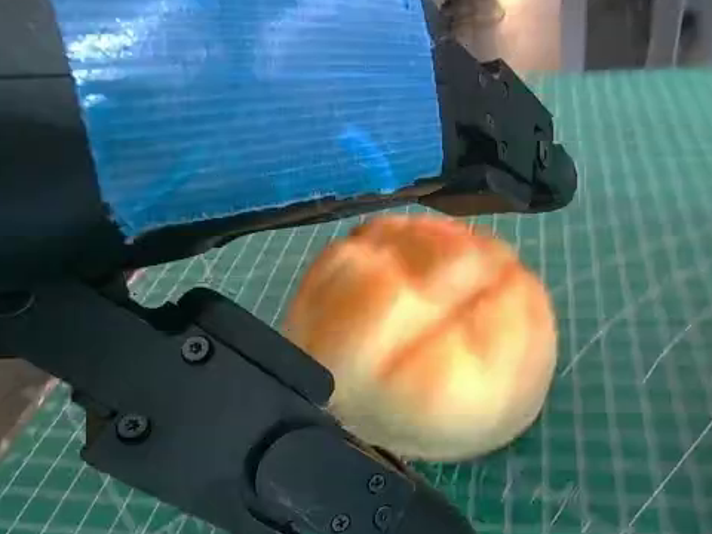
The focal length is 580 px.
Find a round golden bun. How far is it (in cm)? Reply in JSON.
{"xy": [424, 335], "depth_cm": 14.3}
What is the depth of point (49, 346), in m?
0.068
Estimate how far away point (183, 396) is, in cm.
7.7
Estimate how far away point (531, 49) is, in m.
2.040
